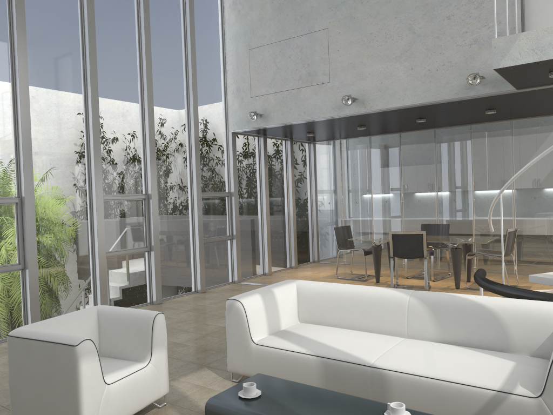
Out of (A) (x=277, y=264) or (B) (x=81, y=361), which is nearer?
(B) (x=81, y=361)

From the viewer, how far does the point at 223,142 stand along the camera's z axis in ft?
27.6

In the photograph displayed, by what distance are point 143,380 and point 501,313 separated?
2546 millimetres

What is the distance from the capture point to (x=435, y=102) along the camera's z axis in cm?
634

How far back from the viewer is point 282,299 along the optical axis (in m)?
4.23

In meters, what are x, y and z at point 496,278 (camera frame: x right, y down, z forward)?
(3.70, 1.20, 8.06)

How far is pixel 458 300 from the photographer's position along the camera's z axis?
11.8 ft

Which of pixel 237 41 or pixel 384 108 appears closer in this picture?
pixel 384 108

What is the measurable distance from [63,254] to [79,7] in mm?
3195

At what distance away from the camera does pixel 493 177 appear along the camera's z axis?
852 centimetres

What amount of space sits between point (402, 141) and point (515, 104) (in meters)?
2.79

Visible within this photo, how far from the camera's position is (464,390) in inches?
112

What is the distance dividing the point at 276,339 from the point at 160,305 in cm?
358

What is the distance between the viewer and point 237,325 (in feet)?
12.7

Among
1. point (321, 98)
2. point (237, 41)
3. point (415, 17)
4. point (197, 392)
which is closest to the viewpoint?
point (197, 392)

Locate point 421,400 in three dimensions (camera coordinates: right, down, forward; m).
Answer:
(0.91, 1.20, 2.99)

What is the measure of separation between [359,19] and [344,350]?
16.9 feet

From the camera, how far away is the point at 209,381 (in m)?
3.99

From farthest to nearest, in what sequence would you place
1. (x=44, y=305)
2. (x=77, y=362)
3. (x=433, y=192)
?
(x=433, y=192) → (x=44, y=305) → (x=77, y=362)

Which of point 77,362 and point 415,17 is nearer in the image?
point 77,362

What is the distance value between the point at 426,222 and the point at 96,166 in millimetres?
6106

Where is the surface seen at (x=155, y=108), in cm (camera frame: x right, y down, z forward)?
(-182, -149, 722)

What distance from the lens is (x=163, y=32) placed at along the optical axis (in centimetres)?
737
